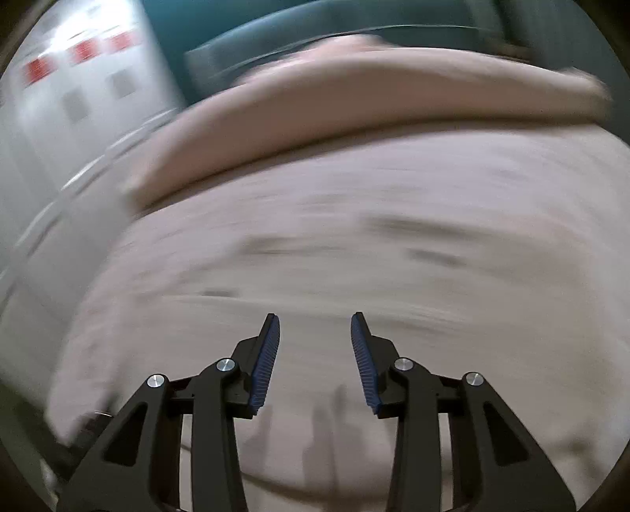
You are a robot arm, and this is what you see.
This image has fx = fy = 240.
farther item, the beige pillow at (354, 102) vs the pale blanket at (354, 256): the beige pillow
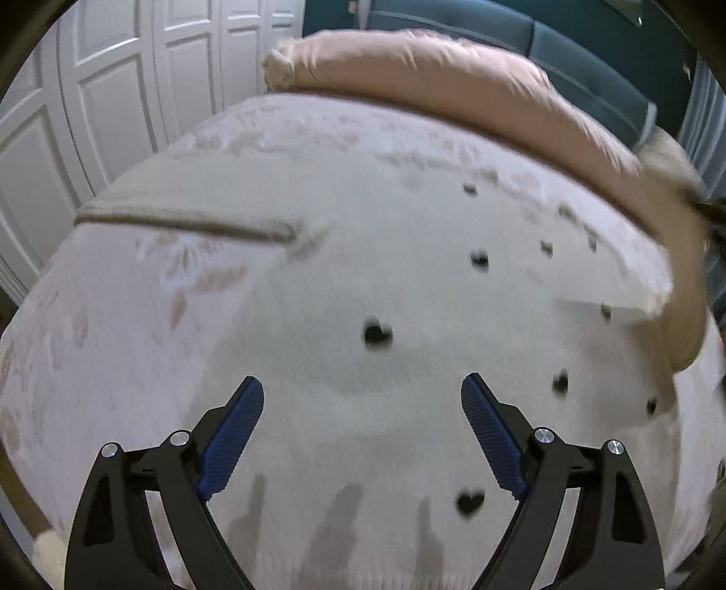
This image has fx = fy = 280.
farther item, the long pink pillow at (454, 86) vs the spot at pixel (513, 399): the long pink pillow at (454, 86)
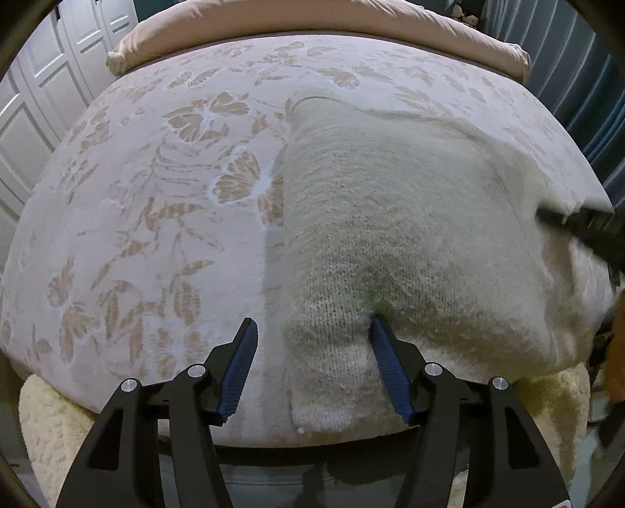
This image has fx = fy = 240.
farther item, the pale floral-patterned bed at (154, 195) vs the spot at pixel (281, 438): the pale floral-patterned bed at (154, 195)
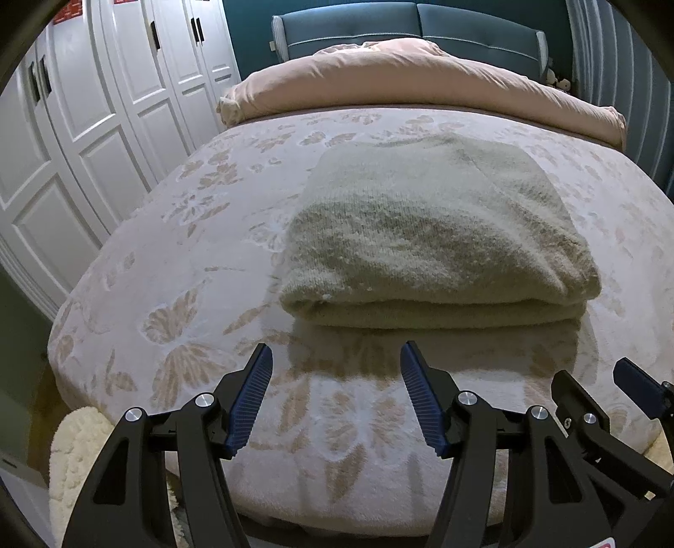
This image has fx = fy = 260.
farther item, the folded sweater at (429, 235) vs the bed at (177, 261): the bed
